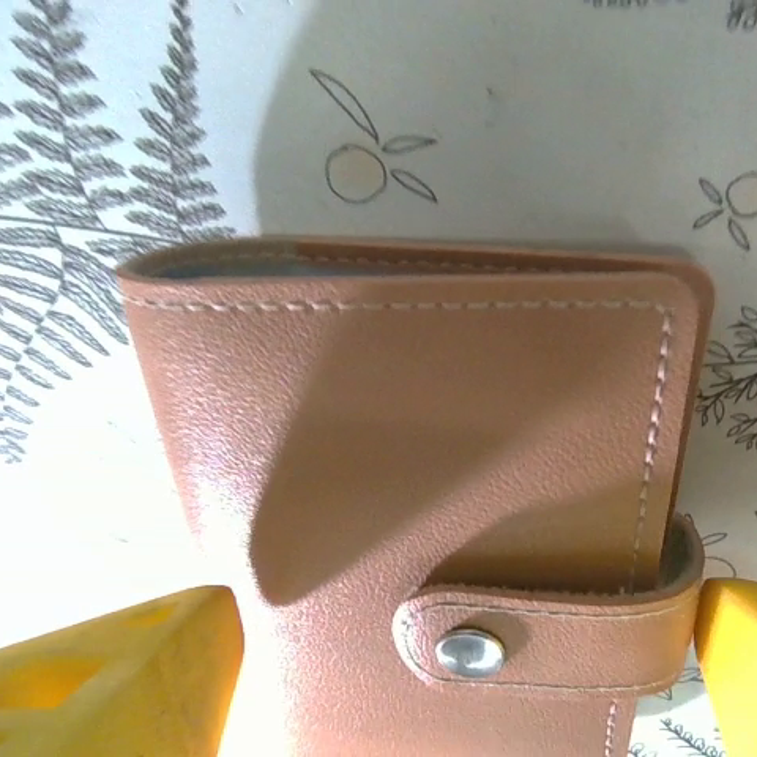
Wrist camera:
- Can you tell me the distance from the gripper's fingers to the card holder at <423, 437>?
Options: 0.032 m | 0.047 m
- 0.032 m
